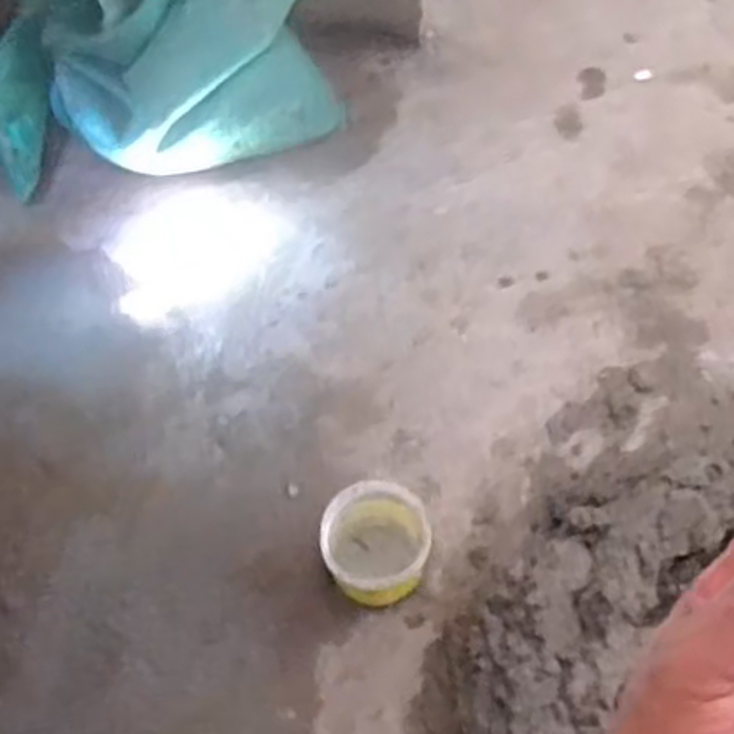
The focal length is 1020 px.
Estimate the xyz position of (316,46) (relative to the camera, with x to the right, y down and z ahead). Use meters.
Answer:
(-0.057, -0.360, 1.138)

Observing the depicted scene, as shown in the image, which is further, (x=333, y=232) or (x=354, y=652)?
(x=333, y=232)

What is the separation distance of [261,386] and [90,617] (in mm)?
236

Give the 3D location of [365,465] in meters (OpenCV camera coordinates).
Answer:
(-0.001, 0.082, 0.860)

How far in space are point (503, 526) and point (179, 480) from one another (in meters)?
0.267

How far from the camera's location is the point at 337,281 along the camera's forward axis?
3.164 feet

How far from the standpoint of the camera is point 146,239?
3.310ft

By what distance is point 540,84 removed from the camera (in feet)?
3.607

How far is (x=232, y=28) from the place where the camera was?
94.4 cm

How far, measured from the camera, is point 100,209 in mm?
1022

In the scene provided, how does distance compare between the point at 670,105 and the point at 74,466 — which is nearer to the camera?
the point at 74,466

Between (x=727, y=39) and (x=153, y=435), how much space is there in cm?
76.5

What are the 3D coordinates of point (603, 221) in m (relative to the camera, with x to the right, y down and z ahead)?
(0.231, -0.142, 0.987)

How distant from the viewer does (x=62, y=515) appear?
850 mm

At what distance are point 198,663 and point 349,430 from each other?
0.740 feet

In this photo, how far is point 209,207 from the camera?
1.023 m

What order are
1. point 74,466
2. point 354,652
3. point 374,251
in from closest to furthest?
1. point 354,652
2. point 74,466
3. point 374,251

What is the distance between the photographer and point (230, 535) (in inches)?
32.46

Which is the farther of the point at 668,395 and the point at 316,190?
the point at 316,190

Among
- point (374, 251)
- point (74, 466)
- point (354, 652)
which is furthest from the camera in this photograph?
point (374, 251)

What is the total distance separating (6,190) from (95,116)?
0.493ft

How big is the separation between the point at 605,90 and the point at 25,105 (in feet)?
1.961

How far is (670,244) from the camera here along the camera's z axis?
95.6cm
